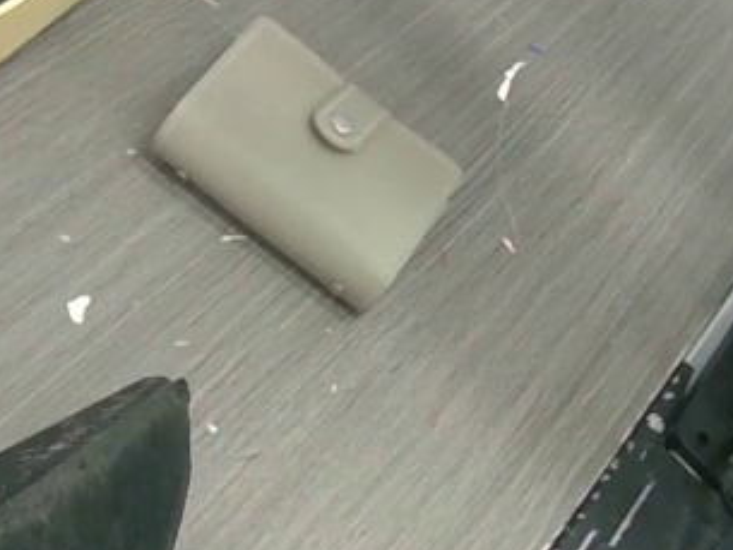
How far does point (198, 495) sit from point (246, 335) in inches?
2.49

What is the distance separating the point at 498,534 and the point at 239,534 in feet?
0.34

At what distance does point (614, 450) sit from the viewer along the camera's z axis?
44.1 centimetres

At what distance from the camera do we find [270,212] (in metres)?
0.40

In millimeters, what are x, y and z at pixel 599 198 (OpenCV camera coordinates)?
(114, -37, 494)

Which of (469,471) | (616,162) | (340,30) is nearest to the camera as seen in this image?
(469,471)

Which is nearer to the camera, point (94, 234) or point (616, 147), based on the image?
point (94, 234)

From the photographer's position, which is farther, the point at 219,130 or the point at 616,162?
the point at 616,162

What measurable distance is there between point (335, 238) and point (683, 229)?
202 millimetres

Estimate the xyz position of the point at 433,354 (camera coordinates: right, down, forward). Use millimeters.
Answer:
(29, 33, 428)

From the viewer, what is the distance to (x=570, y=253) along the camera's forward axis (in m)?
0.47

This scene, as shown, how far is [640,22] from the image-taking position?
0.56 meters

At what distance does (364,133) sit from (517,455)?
145 millimetres

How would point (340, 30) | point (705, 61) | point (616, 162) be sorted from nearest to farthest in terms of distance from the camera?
point (340, 30) → point (616, 162) → point (705, 61)

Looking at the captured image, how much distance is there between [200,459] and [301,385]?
4.8 cm

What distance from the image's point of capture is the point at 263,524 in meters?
0.38

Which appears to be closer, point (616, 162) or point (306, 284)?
point (306, 284)

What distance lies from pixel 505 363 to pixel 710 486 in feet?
0.36

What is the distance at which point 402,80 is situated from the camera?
0.48 meters

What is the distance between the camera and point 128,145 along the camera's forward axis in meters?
0.41

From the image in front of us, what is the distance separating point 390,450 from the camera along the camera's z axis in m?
0.40

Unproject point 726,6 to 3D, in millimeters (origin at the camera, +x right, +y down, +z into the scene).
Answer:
(213, -159, 590)

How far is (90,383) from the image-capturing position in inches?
14.77
